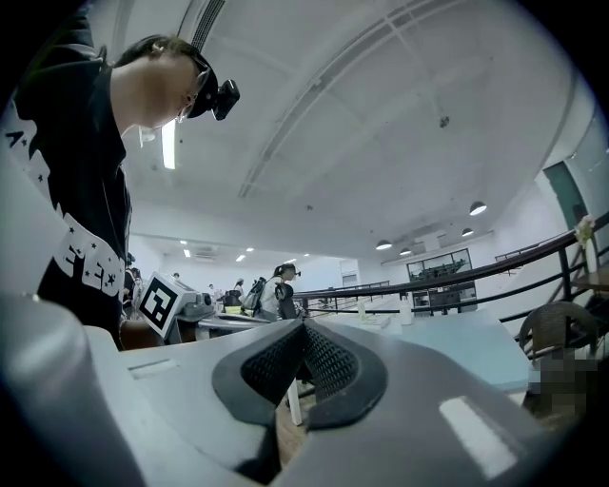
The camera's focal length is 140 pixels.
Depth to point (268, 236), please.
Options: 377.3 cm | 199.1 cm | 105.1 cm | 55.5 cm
377.3 cm
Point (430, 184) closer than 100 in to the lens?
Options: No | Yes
No
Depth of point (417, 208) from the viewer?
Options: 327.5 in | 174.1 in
174.1 in
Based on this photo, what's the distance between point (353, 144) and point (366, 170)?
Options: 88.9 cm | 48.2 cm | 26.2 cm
88.9 cm
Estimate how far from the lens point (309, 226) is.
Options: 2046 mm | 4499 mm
4499 mm
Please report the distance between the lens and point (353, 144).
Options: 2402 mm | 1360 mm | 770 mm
2402 mm
